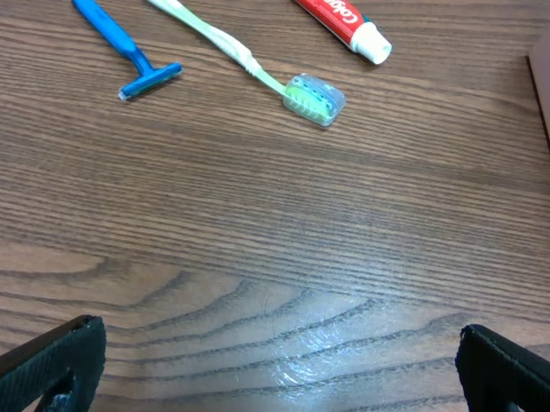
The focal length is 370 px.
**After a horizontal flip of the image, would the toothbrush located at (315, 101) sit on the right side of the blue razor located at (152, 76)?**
no

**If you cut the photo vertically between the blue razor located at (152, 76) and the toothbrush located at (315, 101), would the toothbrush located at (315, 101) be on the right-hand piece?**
yes

